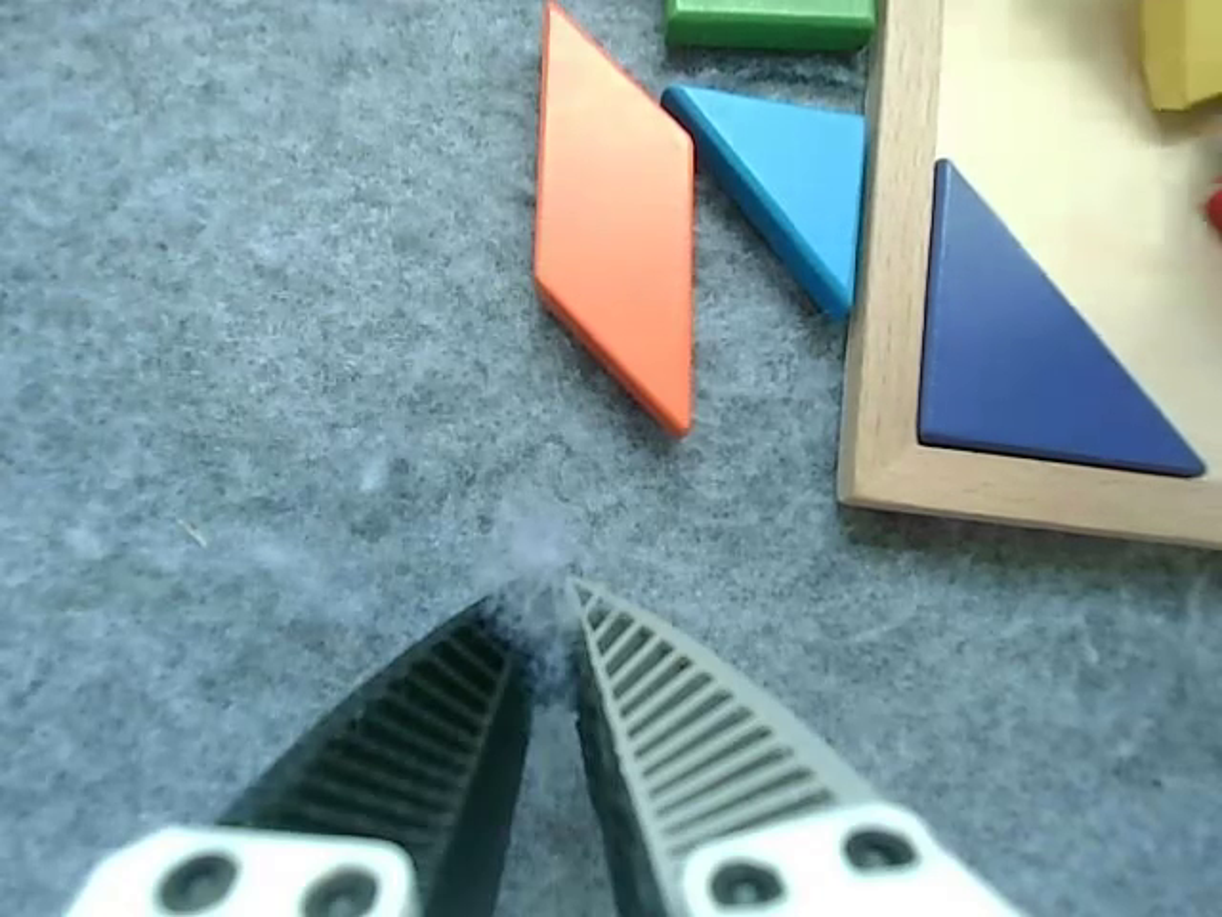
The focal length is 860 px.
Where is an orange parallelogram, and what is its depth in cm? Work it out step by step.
Location: (617, 211)
Opposite edges: (533, 217), (694, 219)
Apparent size = sqrt((694 - 533)^2 + (219 - 217)^2) = 161 px
Real size ≈ 2.5 cm
Distance from the camera = focal length * real size / apparent size = 860 * 2.5 / 161 = 13.4 cm
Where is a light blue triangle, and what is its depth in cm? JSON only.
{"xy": [793, 170], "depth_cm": 13.9}
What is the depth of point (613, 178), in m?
0.137
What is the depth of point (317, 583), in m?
0.135
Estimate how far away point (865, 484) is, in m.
0.132
